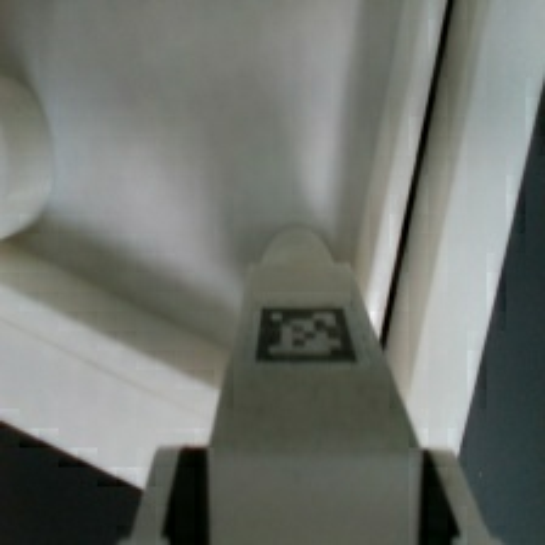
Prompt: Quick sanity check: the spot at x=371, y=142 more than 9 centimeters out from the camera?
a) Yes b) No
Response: a

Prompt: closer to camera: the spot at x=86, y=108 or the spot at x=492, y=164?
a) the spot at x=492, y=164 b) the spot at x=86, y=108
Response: a

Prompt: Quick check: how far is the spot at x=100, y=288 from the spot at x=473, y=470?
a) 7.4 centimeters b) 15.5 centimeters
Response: b

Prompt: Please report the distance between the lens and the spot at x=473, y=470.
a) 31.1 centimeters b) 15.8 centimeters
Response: b

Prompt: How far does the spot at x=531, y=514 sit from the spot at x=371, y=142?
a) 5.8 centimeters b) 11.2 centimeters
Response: b

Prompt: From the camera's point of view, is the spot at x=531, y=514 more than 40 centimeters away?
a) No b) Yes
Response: a

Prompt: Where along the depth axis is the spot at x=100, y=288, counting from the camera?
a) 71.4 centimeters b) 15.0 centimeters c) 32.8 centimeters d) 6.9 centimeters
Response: b

